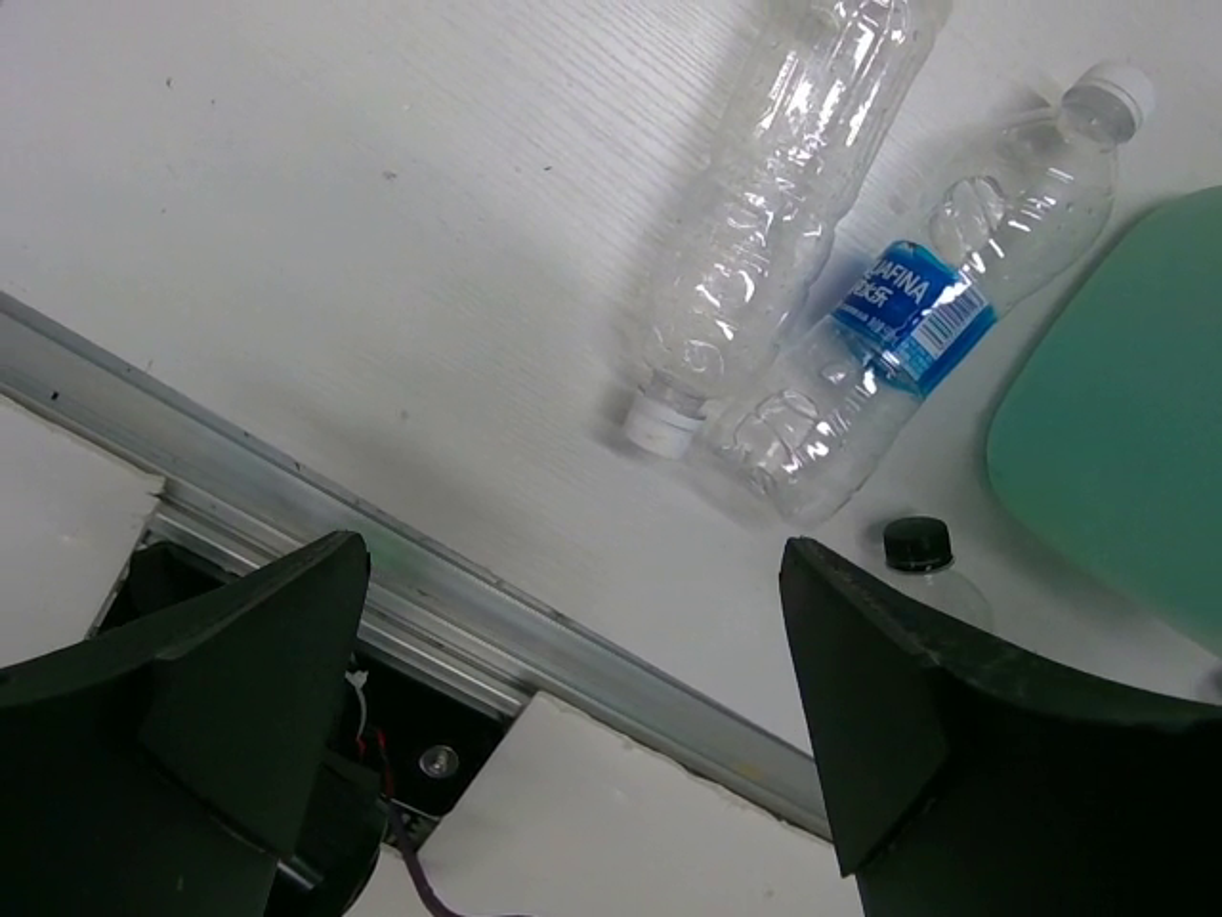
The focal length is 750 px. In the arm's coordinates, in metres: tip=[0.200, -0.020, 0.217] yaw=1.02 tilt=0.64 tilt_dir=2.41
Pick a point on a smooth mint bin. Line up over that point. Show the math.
Smooth mint bin: at (1104, 438)
Going straight down, the gripper lands at: (528, 388)
Gap right in the picture: about 0.229 m
Gap up in the picture: about -0.011 m
Picture right, in the arm's axes = (cos(yaw), sin(yaw)) = (cos(1.02), sin(1.02)) = (0.523, 0.852)
Picture up, in the arm's axes = (-sin(yaw), cos(yaw)) = (-0.852, 0.523)
Move = gap right * picture right + gap up * picture up = 0.229 * (0.523, 0.852) + (-0.011) * (-0.852, 0.523) = (0.129, 0.189) m
Goal = tip + move = (0.200, -0.020) + (0.129, 0.189) = (0.329, 0.169) m
Distance to move = sqrt(0.129^2 + 0.189^2) = 0.229 m
Lined up to begin with (within 0.02 m)? 0.229 >= 0.02, so no
